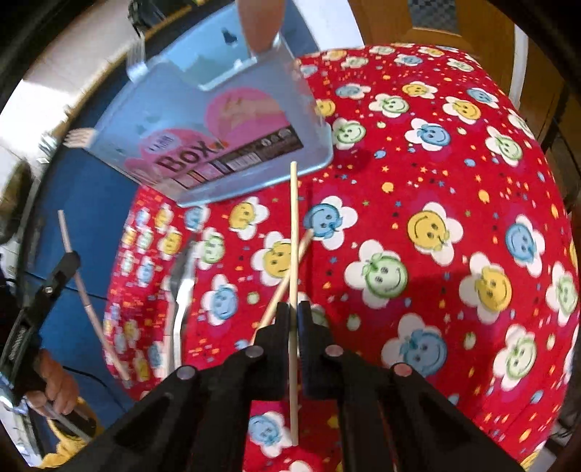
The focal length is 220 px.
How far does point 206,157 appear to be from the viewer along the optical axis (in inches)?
6.07

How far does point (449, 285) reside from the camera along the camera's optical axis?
10.7 cm

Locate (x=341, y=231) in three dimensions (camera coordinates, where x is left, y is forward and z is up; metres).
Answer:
(-0.034, 0.148, 0.014)

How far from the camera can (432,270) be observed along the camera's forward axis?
0.115m

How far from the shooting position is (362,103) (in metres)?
0.178

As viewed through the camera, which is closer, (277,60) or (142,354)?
(277,60)

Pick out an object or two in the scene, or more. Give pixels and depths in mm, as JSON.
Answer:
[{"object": "wooden chopstick", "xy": [293, 217], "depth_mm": 138}, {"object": "cloth", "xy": [472, 181], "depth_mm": 114}]

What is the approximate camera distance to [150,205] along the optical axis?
0.951ft

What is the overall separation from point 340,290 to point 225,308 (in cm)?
9.2

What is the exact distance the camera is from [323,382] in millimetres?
69

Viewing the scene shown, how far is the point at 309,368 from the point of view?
2.91 inches

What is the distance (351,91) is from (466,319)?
23.7 centimetres

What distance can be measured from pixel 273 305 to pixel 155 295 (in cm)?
16.1

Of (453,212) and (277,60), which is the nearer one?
(277,60)

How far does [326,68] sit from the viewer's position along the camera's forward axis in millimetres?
226

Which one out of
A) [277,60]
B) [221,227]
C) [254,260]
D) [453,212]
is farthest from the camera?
[221,227]

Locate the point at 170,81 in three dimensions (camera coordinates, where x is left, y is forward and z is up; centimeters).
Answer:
(6.9, 8.5, 9.7)

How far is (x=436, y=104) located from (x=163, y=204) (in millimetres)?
347
